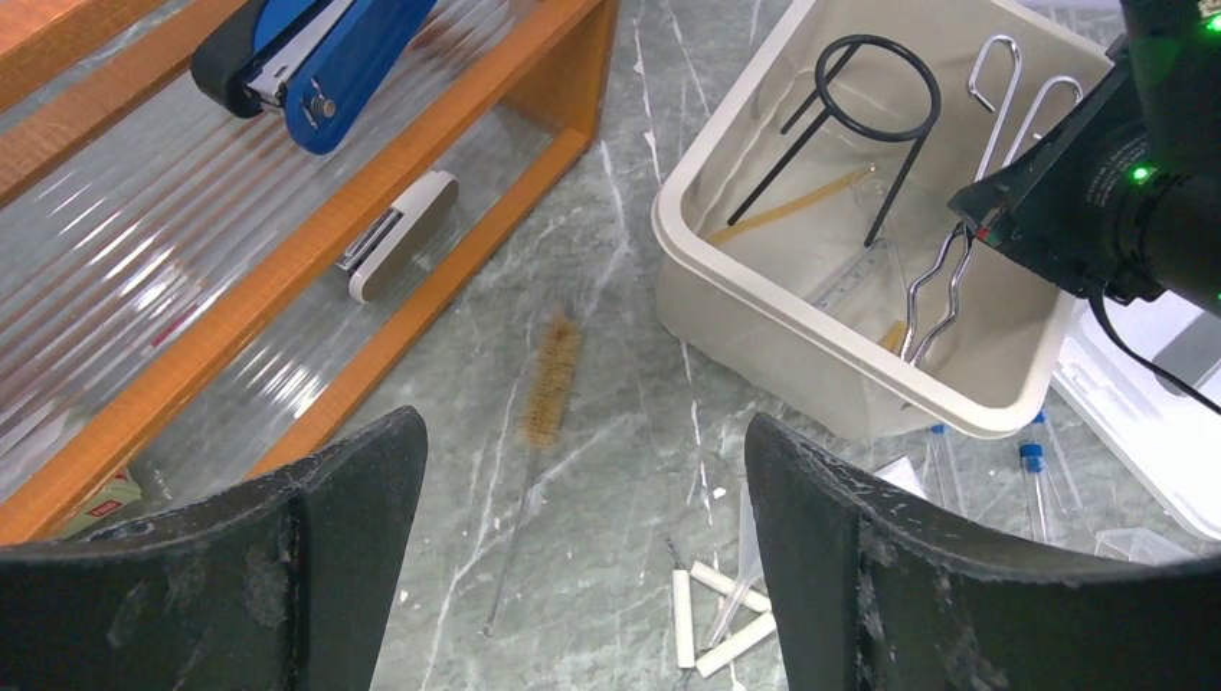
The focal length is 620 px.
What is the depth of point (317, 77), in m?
0.27
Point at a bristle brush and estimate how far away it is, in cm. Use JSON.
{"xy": [552, 382], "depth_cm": 42.3}
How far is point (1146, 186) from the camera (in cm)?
22.5
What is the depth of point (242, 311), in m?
0.25
